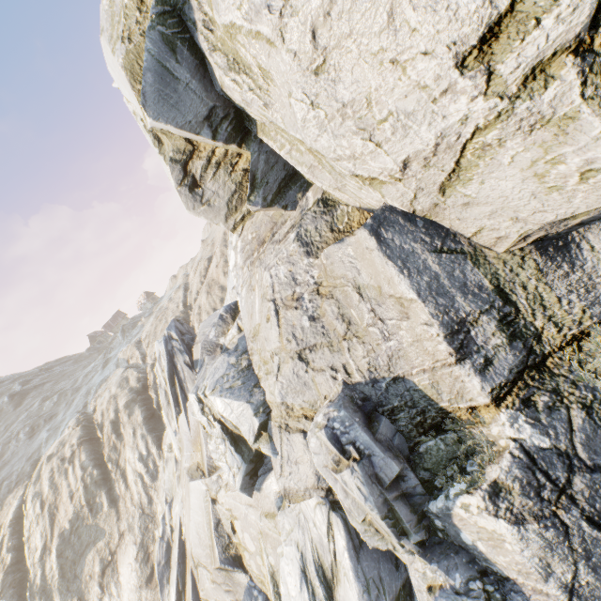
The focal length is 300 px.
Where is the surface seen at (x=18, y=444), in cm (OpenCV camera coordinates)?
(-4458, 2277, 4747)

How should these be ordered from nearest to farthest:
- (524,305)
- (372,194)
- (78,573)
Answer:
(524,305)
(372,194)
(78,573)

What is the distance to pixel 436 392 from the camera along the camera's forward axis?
25.0 ft

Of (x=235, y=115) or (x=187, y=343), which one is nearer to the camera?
(x=235, y=115)

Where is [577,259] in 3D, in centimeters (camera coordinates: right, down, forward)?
(578, -85, 626)

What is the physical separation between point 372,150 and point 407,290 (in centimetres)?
339

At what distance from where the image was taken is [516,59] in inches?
167

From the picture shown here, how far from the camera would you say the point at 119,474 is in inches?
1057

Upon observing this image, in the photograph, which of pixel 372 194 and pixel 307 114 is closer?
pixel 307 114

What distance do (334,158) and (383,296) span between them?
3.79m

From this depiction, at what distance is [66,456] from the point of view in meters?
32.4

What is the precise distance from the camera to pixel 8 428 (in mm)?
55781

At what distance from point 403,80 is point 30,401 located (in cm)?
8747

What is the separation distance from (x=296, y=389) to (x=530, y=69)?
32.2 feet

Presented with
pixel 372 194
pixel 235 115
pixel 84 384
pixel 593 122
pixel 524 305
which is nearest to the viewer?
pixel 593 122

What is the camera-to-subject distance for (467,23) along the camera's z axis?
4273 mm

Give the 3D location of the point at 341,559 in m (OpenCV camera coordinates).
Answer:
(1.21, 7.63, 8.87)

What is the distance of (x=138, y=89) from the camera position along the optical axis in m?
10.2

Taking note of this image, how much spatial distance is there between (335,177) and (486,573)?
10.6 meters

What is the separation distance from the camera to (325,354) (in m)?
9.97

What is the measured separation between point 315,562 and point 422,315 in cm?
864

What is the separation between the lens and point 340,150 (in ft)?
23.7

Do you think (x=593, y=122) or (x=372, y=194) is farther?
(x=372, y=194)
